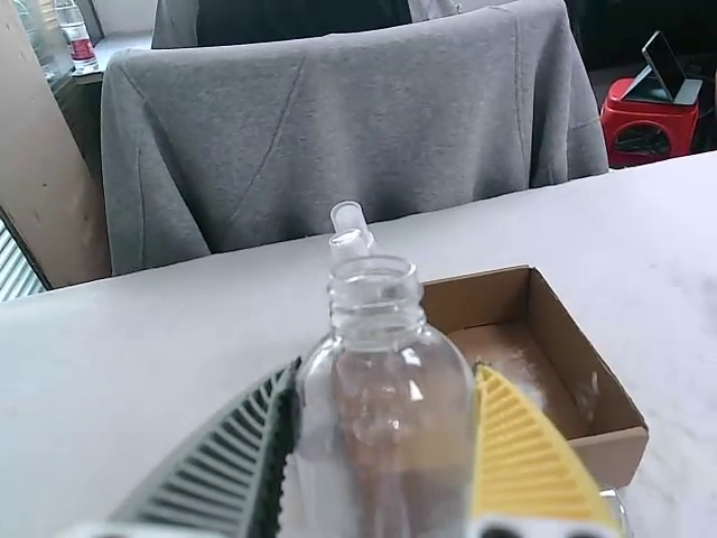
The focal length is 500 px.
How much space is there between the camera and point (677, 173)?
556mm

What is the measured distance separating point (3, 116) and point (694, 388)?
1.07 m

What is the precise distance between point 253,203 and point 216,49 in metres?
0.15

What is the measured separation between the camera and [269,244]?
1.893 feet

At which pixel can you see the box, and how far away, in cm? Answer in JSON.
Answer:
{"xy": [583, 376], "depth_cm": 33.1}

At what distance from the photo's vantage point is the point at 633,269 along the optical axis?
43.9 cm

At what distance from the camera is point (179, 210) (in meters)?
0.54

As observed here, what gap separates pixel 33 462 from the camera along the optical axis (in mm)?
364

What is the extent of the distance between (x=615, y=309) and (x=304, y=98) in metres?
0.33

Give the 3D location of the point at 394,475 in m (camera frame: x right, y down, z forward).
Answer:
(0.007, 0.043, 0.106)

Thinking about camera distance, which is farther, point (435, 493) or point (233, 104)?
point (233, 104)

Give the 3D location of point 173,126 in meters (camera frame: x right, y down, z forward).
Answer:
(-0.180, -0.139, 0.490)

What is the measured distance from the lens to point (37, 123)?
1014mm

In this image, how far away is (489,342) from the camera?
39.7cm

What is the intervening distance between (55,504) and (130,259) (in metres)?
0.30

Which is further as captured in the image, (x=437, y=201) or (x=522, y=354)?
(x=437, y=201)

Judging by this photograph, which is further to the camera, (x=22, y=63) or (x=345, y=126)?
(x=22, y=63)

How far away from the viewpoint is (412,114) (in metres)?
0.51
